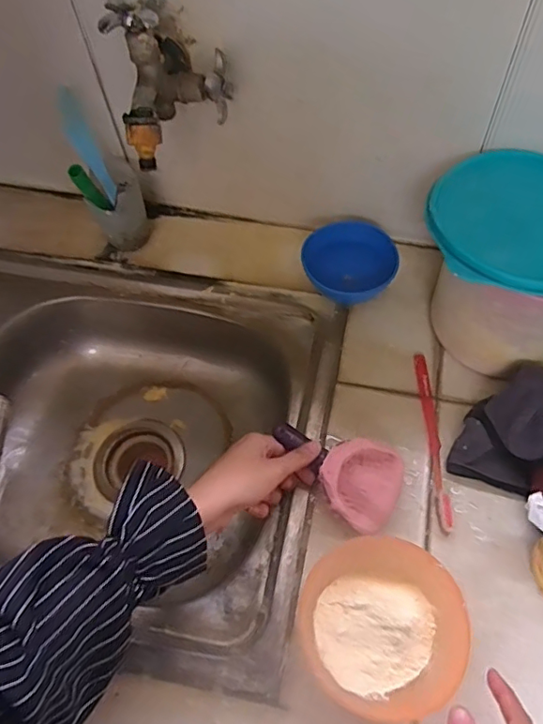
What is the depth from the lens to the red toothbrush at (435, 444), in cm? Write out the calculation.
Edge pixels: (419, 354), (447, 534)
True size parallel to the image plane ≈ 18.3 cm
Size in the image = √((447 - 419)² + (534 - 354)²) = 182 px
Focal length ≈ 540 px
Depth = focal length · true size / size in the image = 540 · 18.3 / 182 = 54.3 cm
